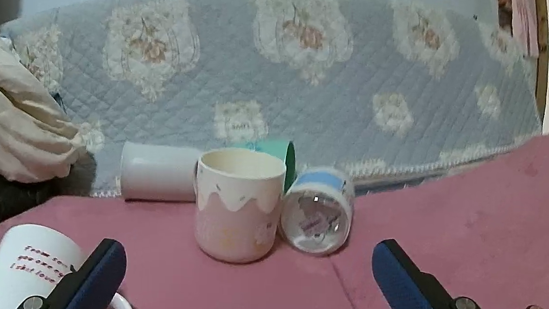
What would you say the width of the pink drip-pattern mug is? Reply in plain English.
It measures about 7.5 centimetres.
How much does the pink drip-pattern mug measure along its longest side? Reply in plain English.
It comes to about 11.5 centimetres.
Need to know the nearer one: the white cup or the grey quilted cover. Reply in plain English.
The white cup, it seems.
